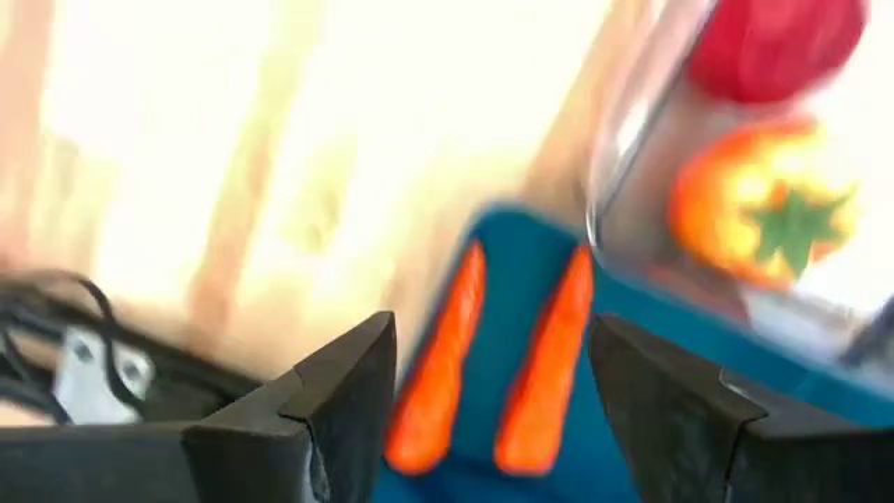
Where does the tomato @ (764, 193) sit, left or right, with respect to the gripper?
Right
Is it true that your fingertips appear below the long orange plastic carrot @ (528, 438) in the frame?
No
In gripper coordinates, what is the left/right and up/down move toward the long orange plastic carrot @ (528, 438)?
Right: 37 mm and down: 144 mm
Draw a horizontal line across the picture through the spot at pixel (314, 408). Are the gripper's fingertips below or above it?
Above
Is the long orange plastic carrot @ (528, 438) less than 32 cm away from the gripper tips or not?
Yes
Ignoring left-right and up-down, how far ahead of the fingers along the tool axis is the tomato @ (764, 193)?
96 mm
